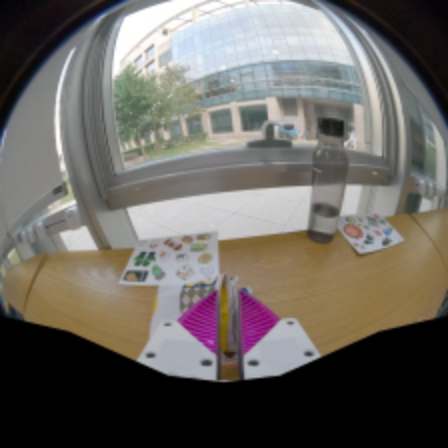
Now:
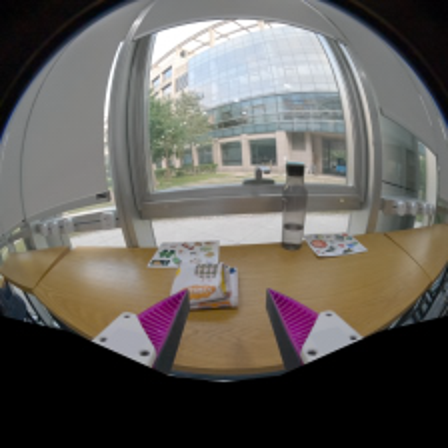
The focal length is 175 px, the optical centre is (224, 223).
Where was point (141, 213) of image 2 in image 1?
[108, 202]
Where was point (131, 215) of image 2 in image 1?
[94, 207]
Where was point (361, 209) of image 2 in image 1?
[388, 184]
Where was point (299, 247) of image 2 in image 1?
[331, 238]
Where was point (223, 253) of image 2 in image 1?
[224, 252]
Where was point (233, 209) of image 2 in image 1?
[234, 184]
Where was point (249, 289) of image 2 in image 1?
hidden
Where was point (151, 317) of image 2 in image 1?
on the gripper
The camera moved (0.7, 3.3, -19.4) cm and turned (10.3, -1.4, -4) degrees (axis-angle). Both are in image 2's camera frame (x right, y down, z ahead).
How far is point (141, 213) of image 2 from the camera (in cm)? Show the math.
Same point in image 1: (108, 202)
Lens distortion: too large to triangulate
Estimated depth ≈ 62.1 cm
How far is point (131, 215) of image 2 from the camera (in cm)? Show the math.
Same point in image 1: (94, 207)
Lens distortion: too large to triangulate
Estimated depth ≈ 56.3 cm
